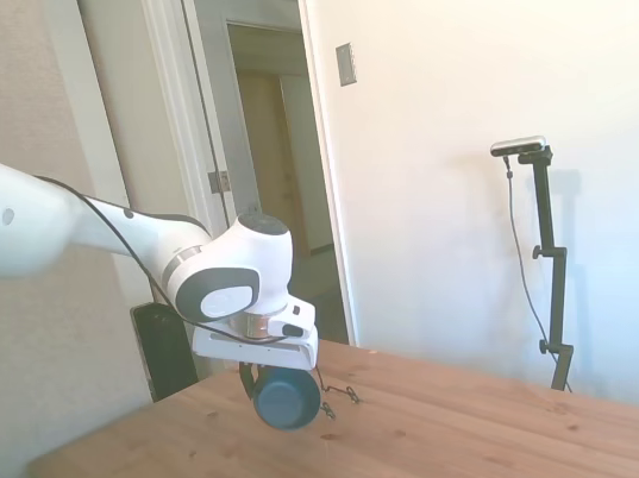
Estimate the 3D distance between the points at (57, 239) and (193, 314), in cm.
17.9
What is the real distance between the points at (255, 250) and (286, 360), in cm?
21.9
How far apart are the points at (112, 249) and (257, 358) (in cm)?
26.9
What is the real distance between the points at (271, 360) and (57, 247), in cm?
36.9
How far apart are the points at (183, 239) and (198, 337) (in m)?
0.18
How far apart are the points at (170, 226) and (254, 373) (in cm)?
28.2
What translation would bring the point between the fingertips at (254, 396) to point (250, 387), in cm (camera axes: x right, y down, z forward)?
0.1, -2.3, -2.8
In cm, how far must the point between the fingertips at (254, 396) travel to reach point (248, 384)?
4.1
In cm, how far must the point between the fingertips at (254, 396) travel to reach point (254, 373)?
6.3
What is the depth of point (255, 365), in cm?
78.5
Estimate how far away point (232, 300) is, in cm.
60.7
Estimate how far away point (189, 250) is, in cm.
60.4
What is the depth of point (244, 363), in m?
0.77
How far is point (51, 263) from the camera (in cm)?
46.7
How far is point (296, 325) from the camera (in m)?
0.70
